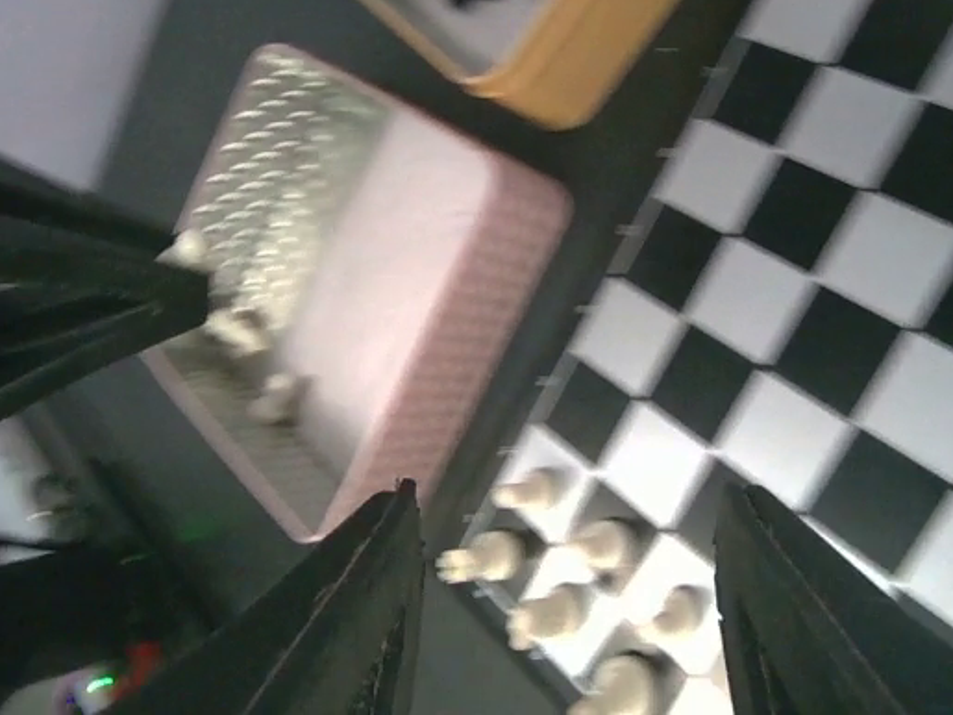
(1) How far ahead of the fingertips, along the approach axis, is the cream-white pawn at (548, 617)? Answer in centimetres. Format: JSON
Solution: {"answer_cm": 9.4}
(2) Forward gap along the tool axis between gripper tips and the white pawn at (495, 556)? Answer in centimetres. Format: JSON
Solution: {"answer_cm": 12.1}
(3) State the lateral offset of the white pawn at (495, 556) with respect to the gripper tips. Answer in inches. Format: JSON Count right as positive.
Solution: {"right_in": -1.0}
